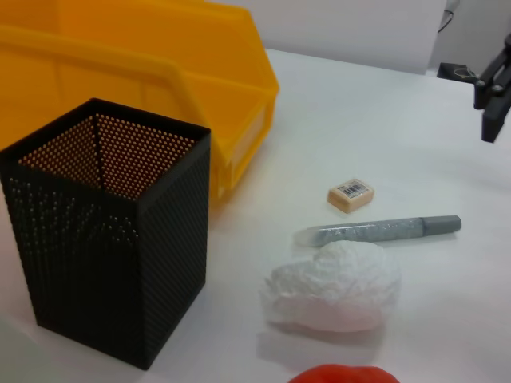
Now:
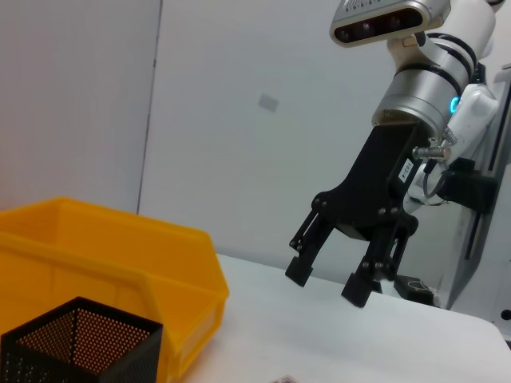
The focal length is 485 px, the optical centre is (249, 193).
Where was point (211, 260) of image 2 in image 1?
[255, 48]
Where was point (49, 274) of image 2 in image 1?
[53, 73]
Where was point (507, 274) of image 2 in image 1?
out of view
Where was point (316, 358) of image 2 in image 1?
[383, 158]
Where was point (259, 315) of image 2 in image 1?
[312, 114]
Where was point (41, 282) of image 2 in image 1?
[46, 84]
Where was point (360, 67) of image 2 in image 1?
out of view
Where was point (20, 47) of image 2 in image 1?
out of view
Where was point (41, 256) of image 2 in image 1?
[39, 50]
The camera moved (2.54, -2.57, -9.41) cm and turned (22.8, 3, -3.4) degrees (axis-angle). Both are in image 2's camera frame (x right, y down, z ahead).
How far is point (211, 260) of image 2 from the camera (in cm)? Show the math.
In image 1: (255, 48)
Lens distortion: small
With the camera's turn undone = (255, 48) rotated by (-22.8, -3, 3.4) degrees = (232, 245)
Disparity in x = 232 - 211 = 21 px
Pixels from centre = 232 - 249 = -17 px
Depth = (focal length × move right - pixels from centre × move ahead) / disparity = (485 × 2.54 - (-17) × (-9.41)) / 21 = (1231.9 - 159.97) / 21 = 1071.93 / 21 = 51.0 cm
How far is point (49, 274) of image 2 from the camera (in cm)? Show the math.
In image 1: (53, 73)
Lens distortion: small
With the camera's turn undone = (53, 73) rotated by (-22.8, -3, 3.4) degrees = (29, 256)
Disparity in x = 29 - 49 = -20 px
Pixels from centre = 29 - 249 = -220 px
Depth = (focal length × move right - pixels from centre × move ahead) / disparity = (485 × 2.54 - (-220) × (-9.41)) / (-20) = (1231.9 - 2070.2) / (-20) = -838.3 / (-20) = 41.9 cm
